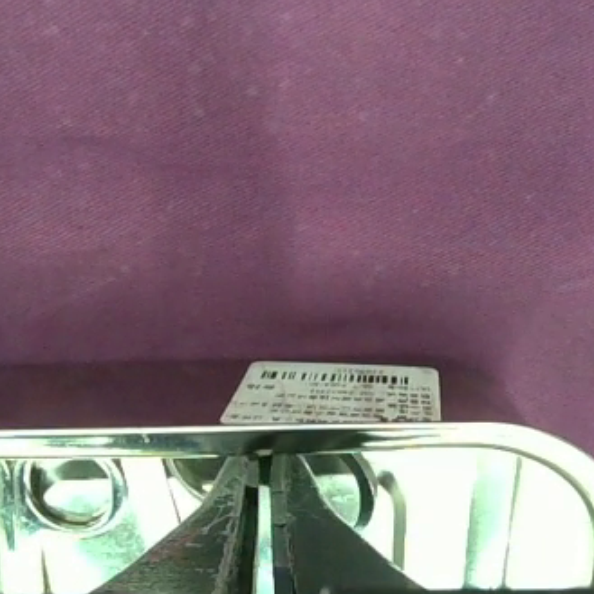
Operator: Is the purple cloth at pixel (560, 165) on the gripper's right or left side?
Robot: right
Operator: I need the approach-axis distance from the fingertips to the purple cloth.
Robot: 3.9cm
